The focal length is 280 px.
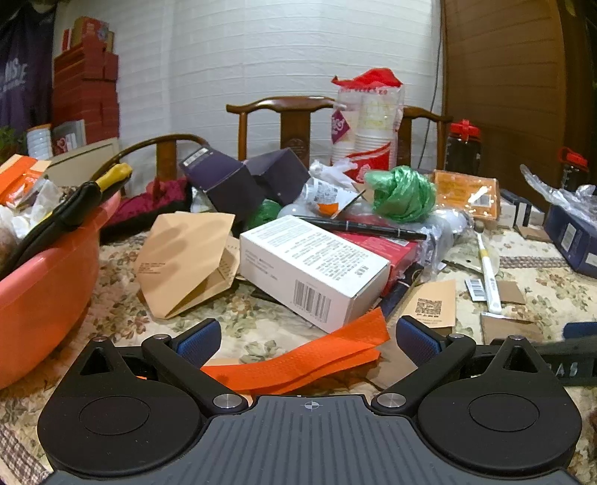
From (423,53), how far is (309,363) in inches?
60.64

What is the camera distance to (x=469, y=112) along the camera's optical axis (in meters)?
1.01

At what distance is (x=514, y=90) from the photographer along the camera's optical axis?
671 millimetres

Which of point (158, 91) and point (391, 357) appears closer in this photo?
point (391, 357)

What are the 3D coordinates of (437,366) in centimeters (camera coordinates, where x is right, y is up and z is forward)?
(3.9, -3.5, 7.5)

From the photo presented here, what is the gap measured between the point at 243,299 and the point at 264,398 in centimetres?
19.3

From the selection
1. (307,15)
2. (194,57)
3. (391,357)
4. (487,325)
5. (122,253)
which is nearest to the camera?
(391,357)

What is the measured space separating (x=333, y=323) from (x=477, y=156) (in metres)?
0.42

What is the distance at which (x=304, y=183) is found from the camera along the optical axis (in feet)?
1.22

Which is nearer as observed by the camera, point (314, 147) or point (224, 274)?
point (224, 274)

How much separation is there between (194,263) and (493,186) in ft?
1.41

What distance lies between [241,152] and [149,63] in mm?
914

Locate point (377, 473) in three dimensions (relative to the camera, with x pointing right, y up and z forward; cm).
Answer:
(1.2, -4.0, 3.8)

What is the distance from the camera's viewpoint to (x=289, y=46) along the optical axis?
1.03 meters

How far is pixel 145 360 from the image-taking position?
0.08 meters

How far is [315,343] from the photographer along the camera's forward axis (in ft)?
0.59

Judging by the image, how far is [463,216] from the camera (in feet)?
1.12

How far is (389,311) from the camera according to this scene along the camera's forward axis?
0.22 m

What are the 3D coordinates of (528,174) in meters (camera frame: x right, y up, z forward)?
(0.411, 0.148, 0.390)

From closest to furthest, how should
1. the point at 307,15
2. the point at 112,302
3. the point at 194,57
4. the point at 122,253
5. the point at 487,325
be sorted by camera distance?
the point at 487,325
the point at 112,302
the point at 122,253
the point at 307,15
the point at 194,57

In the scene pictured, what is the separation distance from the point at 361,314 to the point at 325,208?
161mm

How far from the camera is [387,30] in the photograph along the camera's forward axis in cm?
101.2

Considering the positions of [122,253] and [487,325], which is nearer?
[487,325]
